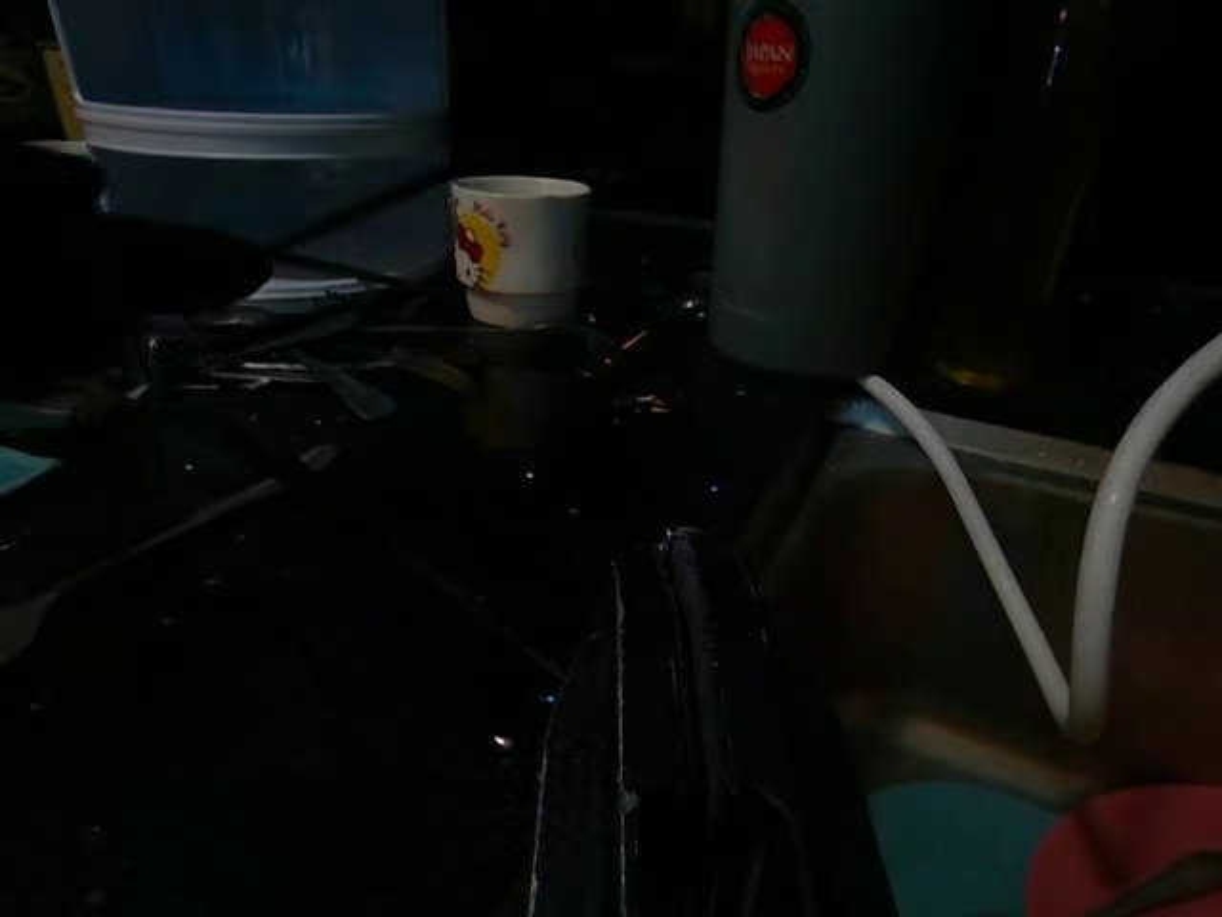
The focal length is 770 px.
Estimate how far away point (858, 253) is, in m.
0.41
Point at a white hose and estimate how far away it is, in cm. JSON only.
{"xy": [1148, 428], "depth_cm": 26.8}
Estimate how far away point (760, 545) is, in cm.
32.8
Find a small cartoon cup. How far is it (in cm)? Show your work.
Pixel: (520, 228)
Edge pixels: (455, 251), (583, 251)
Size in the image = 583 - 455 = 128 px
Real size ≈ 8.0 cm
Distance = focal length × real size / size in the image = 770 × 8.0 / 128 = 48.1 cm
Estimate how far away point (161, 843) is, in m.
0.17
